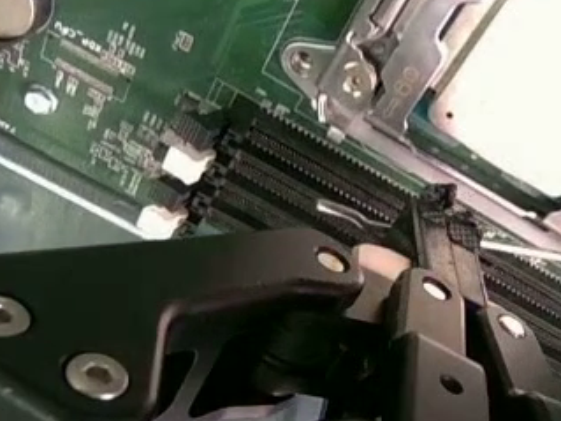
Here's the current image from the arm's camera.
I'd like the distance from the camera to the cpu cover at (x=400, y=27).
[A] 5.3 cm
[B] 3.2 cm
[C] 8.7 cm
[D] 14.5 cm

[D]

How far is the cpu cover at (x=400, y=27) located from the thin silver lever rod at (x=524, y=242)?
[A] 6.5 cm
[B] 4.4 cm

[A]

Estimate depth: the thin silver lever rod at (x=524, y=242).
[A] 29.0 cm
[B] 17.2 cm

[B]

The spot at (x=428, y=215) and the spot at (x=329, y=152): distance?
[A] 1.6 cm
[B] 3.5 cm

[B]

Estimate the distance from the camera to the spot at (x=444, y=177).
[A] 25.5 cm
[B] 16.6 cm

[B]

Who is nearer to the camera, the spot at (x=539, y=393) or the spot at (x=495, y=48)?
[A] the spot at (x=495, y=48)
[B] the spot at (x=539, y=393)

[B]

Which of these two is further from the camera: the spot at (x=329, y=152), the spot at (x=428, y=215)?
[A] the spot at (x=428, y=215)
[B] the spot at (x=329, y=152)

[B]

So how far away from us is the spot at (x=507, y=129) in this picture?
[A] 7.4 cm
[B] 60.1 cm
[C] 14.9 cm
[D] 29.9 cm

[C]

